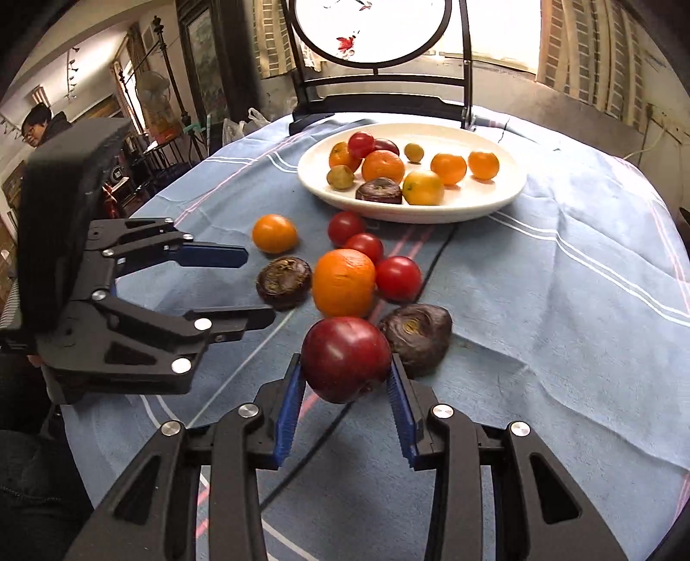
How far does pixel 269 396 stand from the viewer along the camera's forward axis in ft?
0.291

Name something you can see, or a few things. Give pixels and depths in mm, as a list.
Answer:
- glossy dark-red plum [346, 358]: 100 mm

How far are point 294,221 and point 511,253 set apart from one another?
201 mm

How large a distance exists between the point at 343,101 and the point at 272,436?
56.5 centimetres

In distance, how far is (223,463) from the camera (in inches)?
2.08

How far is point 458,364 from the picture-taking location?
0.462ft

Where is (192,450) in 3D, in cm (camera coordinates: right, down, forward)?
(-4.7, 4.7, 6.0)

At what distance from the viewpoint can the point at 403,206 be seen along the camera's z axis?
0.602 ft

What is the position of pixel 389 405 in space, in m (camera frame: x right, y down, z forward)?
(0.023, 0.060, 0.133)

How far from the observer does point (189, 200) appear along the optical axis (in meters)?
0.345

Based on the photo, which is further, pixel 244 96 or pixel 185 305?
pixel 244 96

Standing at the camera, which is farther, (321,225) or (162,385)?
(321,225)

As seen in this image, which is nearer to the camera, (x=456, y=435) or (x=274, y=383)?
(x=456, y=435)

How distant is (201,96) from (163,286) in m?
1.886

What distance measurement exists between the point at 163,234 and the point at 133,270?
3.4 centimetres

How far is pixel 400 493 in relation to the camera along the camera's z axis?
0.102m

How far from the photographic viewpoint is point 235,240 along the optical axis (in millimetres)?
243

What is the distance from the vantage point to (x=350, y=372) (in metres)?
0.100
